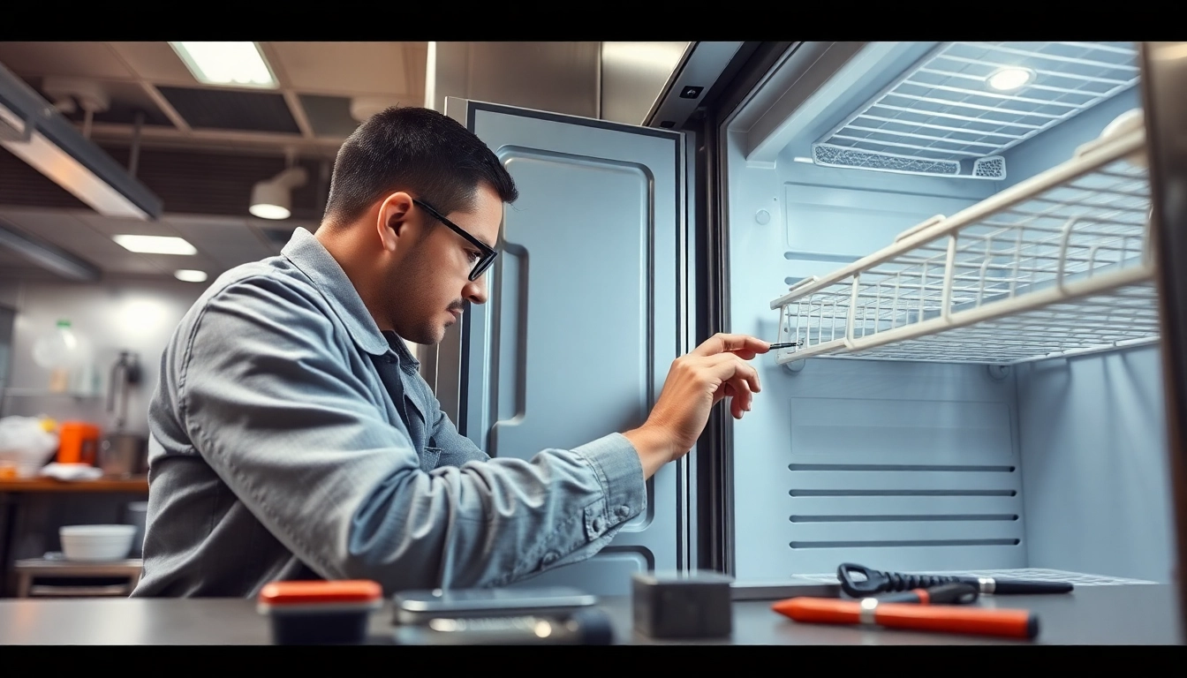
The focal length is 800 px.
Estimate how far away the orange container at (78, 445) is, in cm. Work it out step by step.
Opposite edges: (57, 443), (99, 442)
Real span across the line of sight: about 23.6 cm
Apparent span = sqrt((99 - 57)^2 + (443 - 442)^2) = 42 px
Depth = focal length * real span / apparent span = 800 * 23.6 / 42 = 449.5 cm
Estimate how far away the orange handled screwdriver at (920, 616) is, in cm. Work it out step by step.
Opposite edges: (771, 608), (1038, 626)
Real span across the line of sight: about 19.0 cm
Apparent span = sqrt((1038 - 771)^2 + (626 - 608)^2) = 268 px
Depth = focal length * real span / apparent span = 800 * 19.0 / 268 = 56.7 cm
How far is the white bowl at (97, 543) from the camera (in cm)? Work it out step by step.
Opposite edges: (60, 542), (132, 542)
Real span across the line of sight: about 33.3 cm
Apparent span = 132 - 60 = 72 px
Depth = focal length * real span / apparent span = 800 * 33.3 / 72 = 370.0 cm
